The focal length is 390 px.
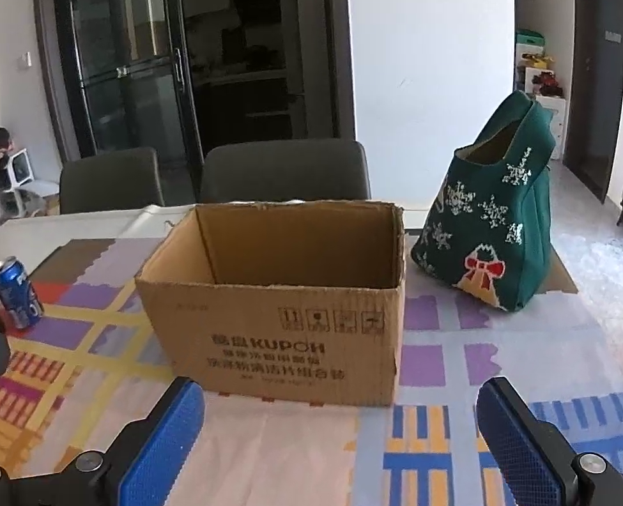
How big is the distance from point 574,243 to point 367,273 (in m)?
2.039

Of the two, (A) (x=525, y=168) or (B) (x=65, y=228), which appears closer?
(A) (x=525, y=168)

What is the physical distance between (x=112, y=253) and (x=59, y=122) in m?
1.530

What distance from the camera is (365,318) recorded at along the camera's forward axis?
295 millimetres

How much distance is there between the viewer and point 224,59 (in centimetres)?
334.1

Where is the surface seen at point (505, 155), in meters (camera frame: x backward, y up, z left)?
(-0.402, 0.114, -0.219)

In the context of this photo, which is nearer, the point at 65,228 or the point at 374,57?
the point at 65,228

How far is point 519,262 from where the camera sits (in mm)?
410

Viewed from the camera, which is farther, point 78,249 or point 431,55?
point 431,55

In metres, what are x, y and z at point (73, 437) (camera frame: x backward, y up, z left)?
(-0.346, -0.200, 0.270)

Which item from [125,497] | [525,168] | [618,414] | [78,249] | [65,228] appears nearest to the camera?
[125,497]

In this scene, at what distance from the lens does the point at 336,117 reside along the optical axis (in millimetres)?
1463

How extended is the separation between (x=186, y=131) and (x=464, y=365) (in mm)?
1636

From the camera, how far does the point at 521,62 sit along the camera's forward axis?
3.140 meters

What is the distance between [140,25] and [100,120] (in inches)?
22.17

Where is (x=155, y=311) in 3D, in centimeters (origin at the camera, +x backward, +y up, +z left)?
(-34.0, -5.2, 14.4)

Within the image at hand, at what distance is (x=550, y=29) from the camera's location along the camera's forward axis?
9.331 feet

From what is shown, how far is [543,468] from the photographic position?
65 millimetres

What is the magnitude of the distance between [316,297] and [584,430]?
0.972 ft

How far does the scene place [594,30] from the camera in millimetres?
2345

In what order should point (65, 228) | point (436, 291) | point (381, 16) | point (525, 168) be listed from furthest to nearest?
1. point (381, 16)
2. point (65, 228)
3. point (436, 291)
4. point (525, 168)

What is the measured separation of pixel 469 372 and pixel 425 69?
4.013 feet

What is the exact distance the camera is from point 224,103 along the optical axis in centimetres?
345.6
